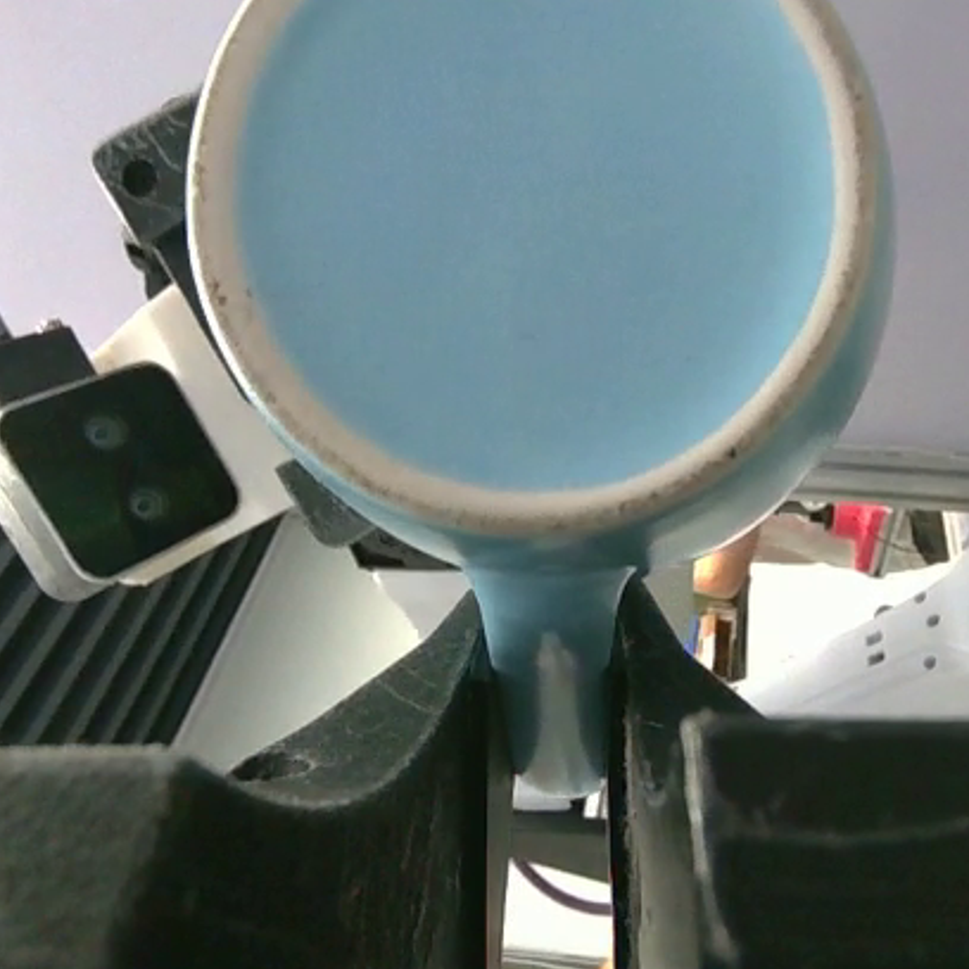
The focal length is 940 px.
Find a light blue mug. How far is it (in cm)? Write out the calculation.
Position in the image: (537, 181)
Edge pixels: (304, 463), (858, 66)
Apparent size = √((858 - 304)² + (463 - 66)²) = 682 px
Real size ≈ 6.4 cm
Distance = focal length · real size / apparent size = 940 · 6.4 / 682 = 8.8 cm
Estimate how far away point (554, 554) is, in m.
0.090
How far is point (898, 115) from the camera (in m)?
0.528
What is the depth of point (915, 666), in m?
0.373
